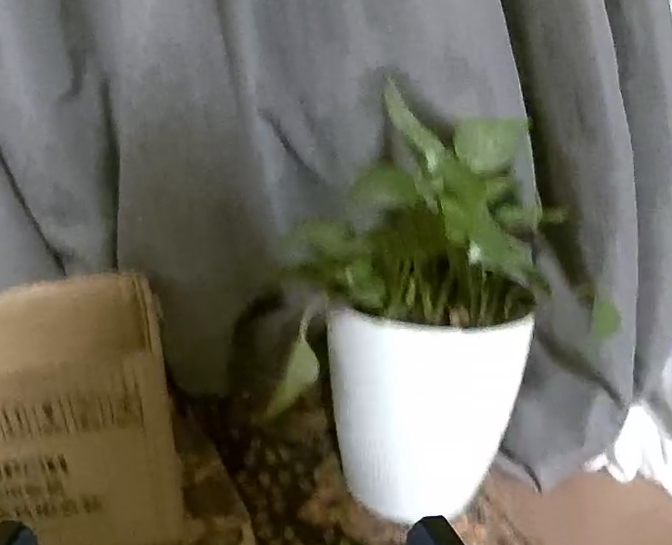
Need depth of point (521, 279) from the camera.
35.6 cm
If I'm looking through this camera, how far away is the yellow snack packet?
no yellow snack packet in view
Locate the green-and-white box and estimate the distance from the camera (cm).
not in view
